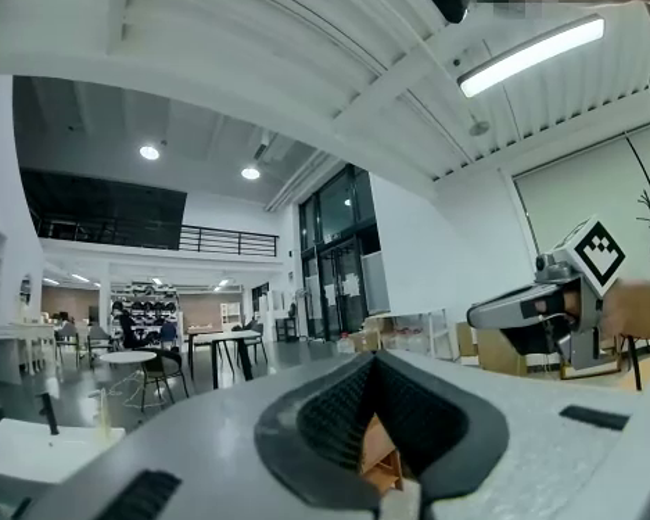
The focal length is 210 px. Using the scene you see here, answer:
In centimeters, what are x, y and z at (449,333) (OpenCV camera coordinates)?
(169.7, 106.5, 249.9)

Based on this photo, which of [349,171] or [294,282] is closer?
[349,171]

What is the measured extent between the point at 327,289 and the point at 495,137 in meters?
5.118

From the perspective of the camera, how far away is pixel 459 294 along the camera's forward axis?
2636 millimetres

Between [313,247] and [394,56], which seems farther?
[313,247]

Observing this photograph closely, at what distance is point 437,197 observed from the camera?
291.8 cm

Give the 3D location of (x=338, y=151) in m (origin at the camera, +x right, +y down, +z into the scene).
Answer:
(0.105, -1.045, 1.878)

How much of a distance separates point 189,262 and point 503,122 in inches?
308.88

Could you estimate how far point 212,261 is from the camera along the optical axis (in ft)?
21.480

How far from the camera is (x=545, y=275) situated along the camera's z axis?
0.528 feet

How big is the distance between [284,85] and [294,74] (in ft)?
0.394

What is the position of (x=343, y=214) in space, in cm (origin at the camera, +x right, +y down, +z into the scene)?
(47.2, -125.4, 562.0)

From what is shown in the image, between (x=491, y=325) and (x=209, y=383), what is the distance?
3.792 metres

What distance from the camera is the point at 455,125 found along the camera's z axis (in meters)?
1.706

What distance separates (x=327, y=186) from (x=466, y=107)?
505.7 centimetres

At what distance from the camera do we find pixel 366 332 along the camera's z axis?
331.6 centimetres

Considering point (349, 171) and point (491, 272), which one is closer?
point (491, 272)

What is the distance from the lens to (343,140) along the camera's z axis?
174.3cm

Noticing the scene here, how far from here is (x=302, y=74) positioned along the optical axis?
4.247 feet

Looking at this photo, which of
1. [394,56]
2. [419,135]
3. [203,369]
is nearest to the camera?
[394,56]

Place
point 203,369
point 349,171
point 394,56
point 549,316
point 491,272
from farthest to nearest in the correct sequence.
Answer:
point 349,171 → point 203,369 → point 491,272 → point 394,56 → point 549,316

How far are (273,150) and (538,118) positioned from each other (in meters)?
5.926

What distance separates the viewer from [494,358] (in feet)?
6.391
